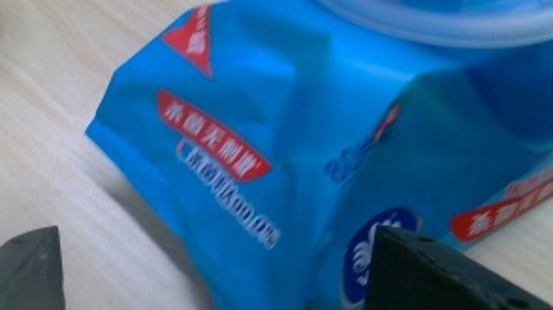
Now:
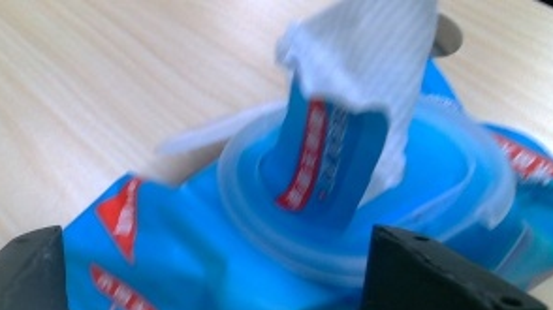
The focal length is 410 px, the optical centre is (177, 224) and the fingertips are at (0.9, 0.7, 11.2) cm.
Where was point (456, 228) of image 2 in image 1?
out of view
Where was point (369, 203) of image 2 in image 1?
out of view
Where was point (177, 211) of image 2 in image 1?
[262, 11]
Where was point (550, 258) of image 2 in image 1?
out of view
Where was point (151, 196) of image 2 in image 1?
[227, 11]
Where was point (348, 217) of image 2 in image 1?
out of view
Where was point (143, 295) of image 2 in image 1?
[218, 119]
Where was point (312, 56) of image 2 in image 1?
out of view
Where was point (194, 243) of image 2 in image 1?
[284, 37]
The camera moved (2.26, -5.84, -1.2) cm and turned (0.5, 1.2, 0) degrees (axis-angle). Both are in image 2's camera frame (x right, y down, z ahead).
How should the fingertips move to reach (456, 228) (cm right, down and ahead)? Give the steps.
In image 1: out of view, so can't triangulate
Depth by eye: about 12.9 cm
Right of the camera = (x - centre x) * depth / focal length = (456 - 177) * 12.9 / 410 = 8.8 cm
Down from the camera = (y - centre y) * depth / focal length = (228 - 224) * 12.9 / 410 = 0.1 cm
From the fingertips = (right, down, depth) - fingertips = (8.8, 0.1, 12.9) - (0.9, 0.7, 11.2) = (7.9, -0.6, 1.7) cm
Would the fingertips close on that exact spot? no
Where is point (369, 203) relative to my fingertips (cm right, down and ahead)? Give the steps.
In image 1: out of view, so can't triangulate
Depth by eye: about 13.1 cm
Right of the camera = (x - centre x) * depth / focal length = (369 - 177) * 13.1 / 410 = 6.1 cm
Down from the camera = (y - centre y) * depth / focal length = (203 - 224) * 13.1 / 410 = -0.7 cm
From the fingertips = (right, down, depth) - fingertips = (6.1, -0.7, 13.1) - (0.9, 0.7, 11.2) = (5.2, -1.4, 1.9) cm
Would the fingertips close on that exact spot? no
